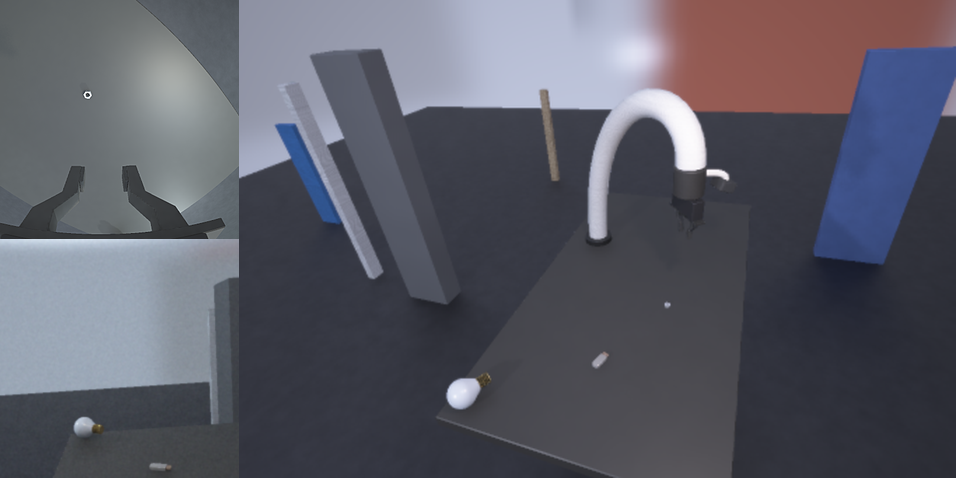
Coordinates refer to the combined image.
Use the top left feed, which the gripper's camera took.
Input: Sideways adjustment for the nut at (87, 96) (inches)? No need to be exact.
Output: Roughly 1 inch to the left.
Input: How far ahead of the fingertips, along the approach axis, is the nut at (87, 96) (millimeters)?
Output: 230 millimeters along the approach axis.
